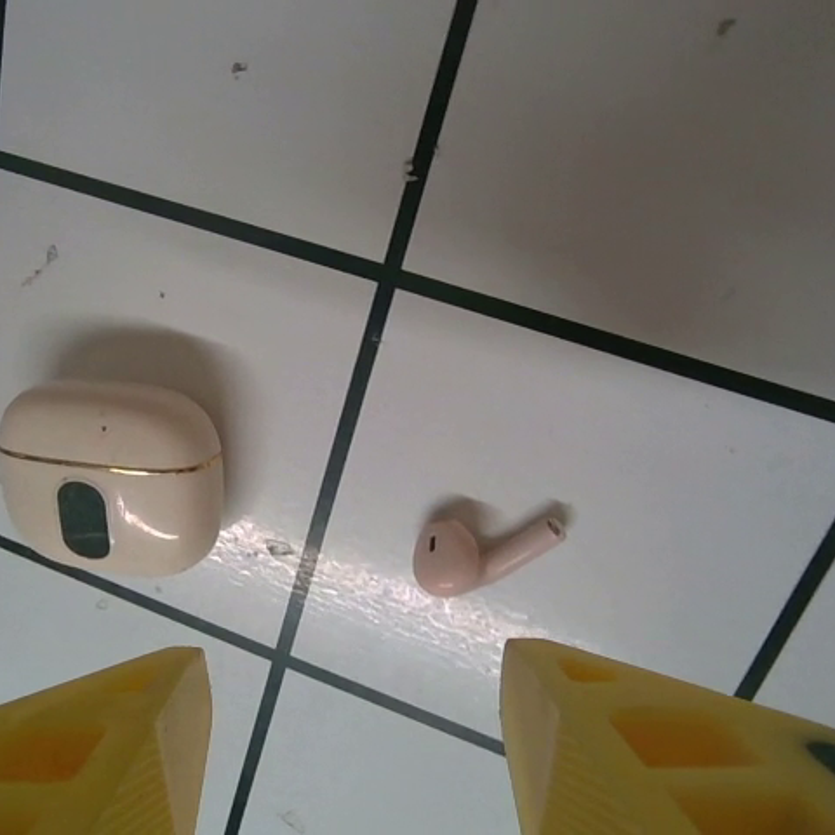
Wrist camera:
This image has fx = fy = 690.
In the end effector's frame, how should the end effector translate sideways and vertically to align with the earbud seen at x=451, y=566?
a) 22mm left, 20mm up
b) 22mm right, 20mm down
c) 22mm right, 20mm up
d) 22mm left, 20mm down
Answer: b
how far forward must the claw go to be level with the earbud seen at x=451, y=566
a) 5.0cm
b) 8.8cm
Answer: a
